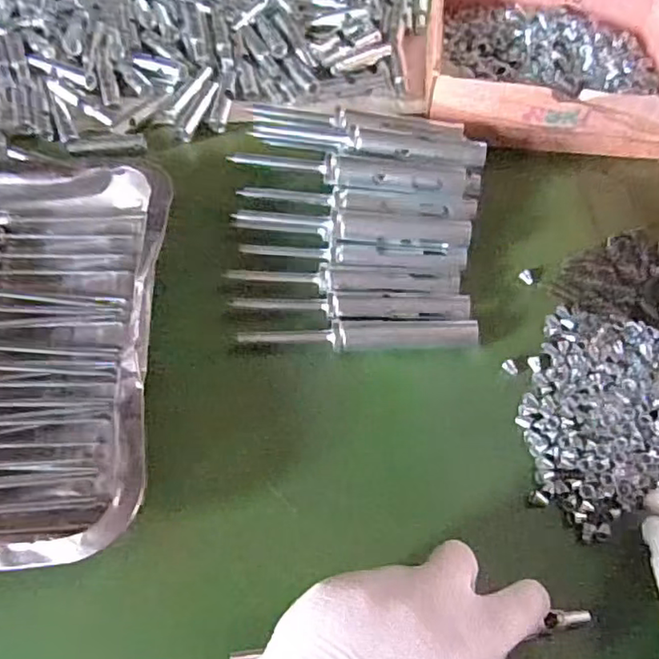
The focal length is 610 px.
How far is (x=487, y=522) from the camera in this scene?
1.030ft

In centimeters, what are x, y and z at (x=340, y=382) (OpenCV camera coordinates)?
(0.8, 3.3, 36.0)

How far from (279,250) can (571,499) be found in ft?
0.76

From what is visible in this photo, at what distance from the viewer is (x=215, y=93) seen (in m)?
0.47

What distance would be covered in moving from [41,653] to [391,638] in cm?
18.3

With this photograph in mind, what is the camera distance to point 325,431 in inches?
13.58

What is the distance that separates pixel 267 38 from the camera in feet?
1.61

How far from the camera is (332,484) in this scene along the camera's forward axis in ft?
1.08

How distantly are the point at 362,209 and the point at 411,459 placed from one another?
0.16 m

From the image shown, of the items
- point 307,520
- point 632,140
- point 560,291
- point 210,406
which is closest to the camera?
point 307,520

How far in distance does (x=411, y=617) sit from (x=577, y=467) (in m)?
0.15

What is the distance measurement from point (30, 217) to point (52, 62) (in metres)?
0.13

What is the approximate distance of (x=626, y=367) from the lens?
353 millimetres

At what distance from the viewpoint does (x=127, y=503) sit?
0.29 metres

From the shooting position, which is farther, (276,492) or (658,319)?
(658,319)

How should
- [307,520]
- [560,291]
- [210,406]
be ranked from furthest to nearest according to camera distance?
[560,291], [210,406], [307,520]

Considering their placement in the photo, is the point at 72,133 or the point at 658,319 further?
the point at 72,133

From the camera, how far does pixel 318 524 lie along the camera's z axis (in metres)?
0.31

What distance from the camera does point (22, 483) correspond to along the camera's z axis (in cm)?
32.4

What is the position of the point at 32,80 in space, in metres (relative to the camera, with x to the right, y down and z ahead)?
(-0.207, -0.171, 0.474)

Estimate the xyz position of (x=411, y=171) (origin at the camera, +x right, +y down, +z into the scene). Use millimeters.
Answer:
(52, -96, 392)

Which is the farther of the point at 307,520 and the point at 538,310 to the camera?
the point at 538,310

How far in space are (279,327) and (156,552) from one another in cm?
14.6
